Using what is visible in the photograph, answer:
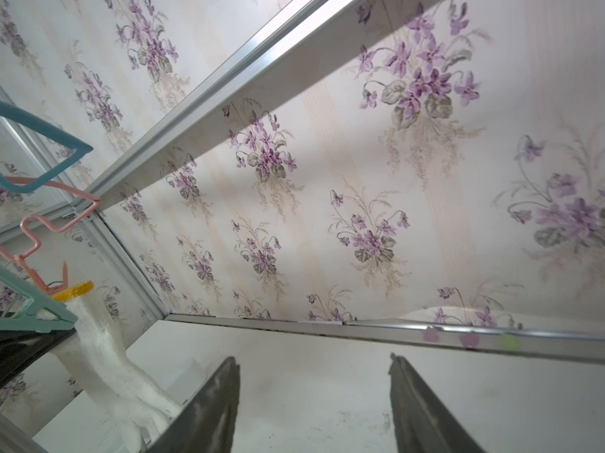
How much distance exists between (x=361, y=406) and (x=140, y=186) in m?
0.61

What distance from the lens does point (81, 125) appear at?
58.0cm

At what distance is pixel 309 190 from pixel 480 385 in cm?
31.6

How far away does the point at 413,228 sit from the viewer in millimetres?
360

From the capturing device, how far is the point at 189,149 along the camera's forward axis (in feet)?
1.59

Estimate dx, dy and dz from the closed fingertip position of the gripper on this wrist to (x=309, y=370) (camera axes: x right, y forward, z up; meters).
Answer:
(0.007, 0.292, -0.153)

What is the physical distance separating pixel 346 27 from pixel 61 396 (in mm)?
981

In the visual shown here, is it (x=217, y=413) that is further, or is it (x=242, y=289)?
(x=242, y=289)

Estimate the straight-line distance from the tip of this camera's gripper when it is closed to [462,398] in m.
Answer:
0.27

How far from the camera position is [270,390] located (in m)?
0.39

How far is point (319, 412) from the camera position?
324 millimetres

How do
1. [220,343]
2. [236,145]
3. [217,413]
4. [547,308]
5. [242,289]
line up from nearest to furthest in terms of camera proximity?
[217,413]
[547,308]
[236,145]
[220,343]
[242,289]

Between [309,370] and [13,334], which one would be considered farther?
[309,370]

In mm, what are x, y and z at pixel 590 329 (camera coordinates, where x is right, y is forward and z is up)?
(311, 265, -104)

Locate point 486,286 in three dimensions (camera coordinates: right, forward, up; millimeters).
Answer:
(252, 342, -76)

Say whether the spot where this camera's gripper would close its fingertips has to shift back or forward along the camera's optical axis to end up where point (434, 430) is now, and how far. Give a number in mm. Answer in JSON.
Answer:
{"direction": "back", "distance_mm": 35}

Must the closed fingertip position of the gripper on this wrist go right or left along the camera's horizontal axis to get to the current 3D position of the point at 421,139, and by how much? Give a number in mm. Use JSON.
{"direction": "right", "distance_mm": 139}

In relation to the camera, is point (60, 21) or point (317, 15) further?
point (60, 21)

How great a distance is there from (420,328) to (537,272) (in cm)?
15.6

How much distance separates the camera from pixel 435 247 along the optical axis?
357 mm

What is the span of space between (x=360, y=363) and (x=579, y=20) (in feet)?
1.30

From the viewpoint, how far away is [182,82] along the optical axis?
42.7 cm

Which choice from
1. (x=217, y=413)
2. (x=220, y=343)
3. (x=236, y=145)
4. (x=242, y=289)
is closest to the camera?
(x=217, y=413)

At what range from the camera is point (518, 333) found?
0.959 feet

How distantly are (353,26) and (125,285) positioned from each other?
88.7 cm

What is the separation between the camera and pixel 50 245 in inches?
27.46

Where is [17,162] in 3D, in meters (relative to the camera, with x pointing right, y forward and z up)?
(-0.723, 0.667, 0.152)
